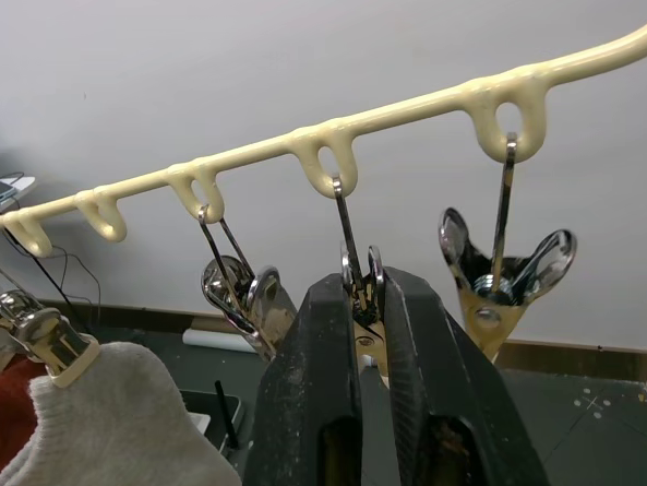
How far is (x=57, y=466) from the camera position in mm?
176

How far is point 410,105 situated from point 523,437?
8.0cm

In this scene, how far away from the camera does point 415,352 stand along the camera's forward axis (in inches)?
2.77

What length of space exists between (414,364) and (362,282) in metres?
0.042

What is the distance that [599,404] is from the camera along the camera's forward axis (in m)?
0.925

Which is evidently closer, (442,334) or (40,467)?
(442,334)

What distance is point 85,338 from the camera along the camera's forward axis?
0.191 metres

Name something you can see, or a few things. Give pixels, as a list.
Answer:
- metal clip (354, 265)

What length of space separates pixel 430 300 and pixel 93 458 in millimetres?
182

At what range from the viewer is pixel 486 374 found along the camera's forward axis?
6.7 centimetres

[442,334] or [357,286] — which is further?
[357,286]

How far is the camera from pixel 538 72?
0.096m

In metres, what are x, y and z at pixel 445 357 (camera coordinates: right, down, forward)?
(0.020, 0.019, 0.069)

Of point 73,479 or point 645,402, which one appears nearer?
point 73,479

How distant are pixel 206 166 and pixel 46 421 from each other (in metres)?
0.129

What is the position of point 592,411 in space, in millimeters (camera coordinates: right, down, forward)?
(589, 367, 917)

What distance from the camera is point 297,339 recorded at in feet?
0.241

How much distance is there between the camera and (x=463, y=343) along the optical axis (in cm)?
7.2
